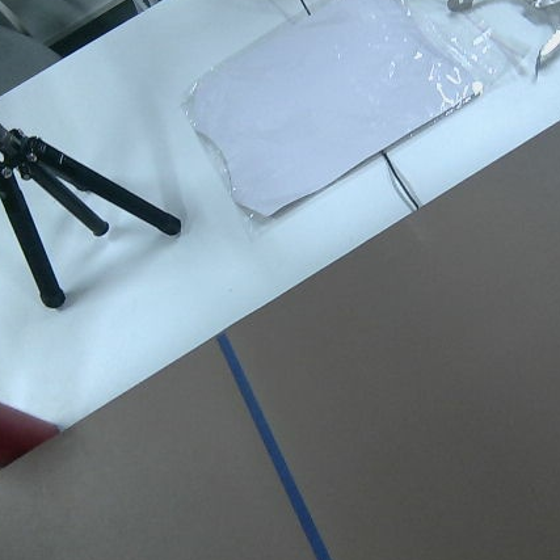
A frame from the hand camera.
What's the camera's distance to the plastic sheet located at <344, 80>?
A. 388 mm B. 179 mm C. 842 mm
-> C
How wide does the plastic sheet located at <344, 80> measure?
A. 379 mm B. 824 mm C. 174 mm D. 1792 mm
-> A
